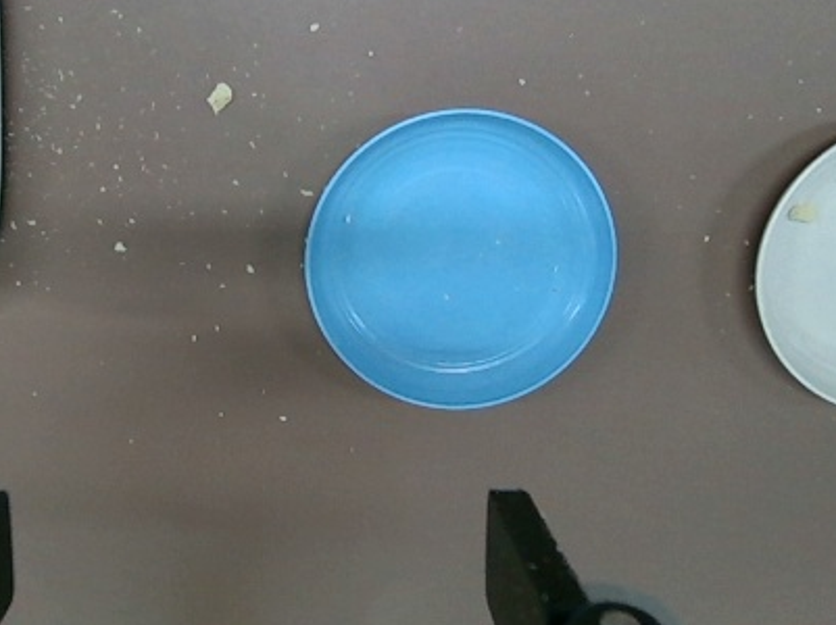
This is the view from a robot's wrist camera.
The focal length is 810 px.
how much do we translate the arm in the plane normal to the approach direction to target the blue plate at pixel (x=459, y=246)
I need it in m. Format: JSON Positive means right and down.
Answer:
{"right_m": 0.113, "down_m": -0.001}
From this vantage point, how far off is the blue plate in m? Format: JSON
Answer:
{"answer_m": 0.533}
